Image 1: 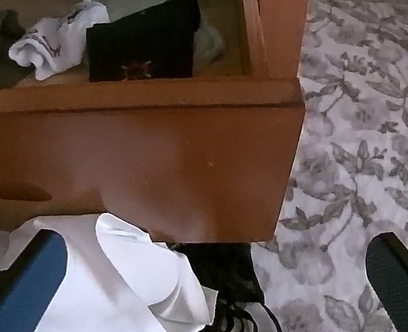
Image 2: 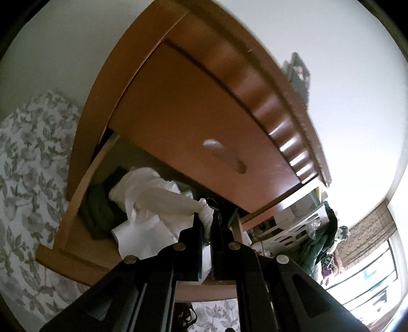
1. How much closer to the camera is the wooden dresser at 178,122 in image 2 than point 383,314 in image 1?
11.7 cm.
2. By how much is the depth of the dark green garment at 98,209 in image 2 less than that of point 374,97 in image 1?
29.5 cm.
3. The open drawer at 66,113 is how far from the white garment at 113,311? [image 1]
Roughly 14.6 cm.
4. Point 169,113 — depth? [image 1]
Roughly 14.5 cm.
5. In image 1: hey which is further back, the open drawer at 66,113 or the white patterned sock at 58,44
The white patterned sock.
